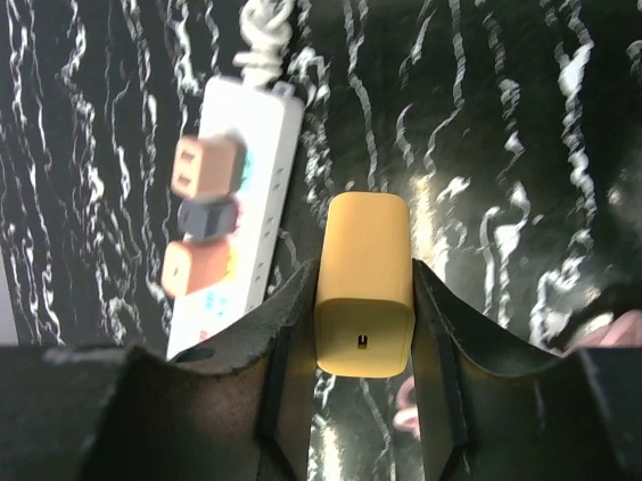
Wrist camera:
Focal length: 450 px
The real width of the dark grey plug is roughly 28 mm.
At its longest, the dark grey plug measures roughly 43 mm.
